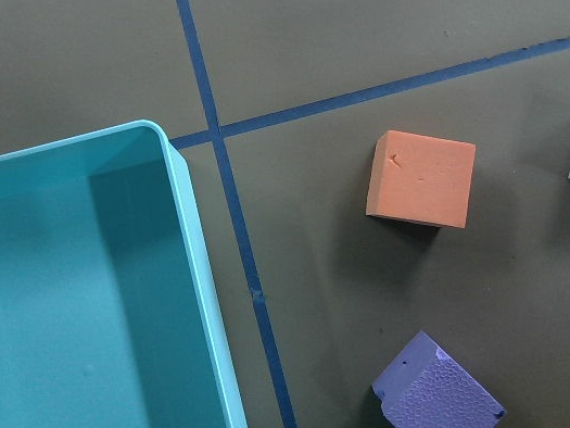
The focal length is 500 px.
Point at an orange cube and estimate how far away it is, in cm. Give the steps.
Position in the image: (422, 173)
Edge pixels: (414, 222), (428, 137)
Apparent size = √((428 - 414)² + (222 - 137)²) = 86 px
Real size ≈ 6.0 cm
Distance from the camera = focal length × real size / apparent size = 500 × 6.0 / 86 = 34.9 cm
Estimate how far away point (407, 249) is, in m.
0.406
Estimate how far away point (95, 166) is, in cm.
38.4
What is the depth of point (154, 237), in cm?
40.5
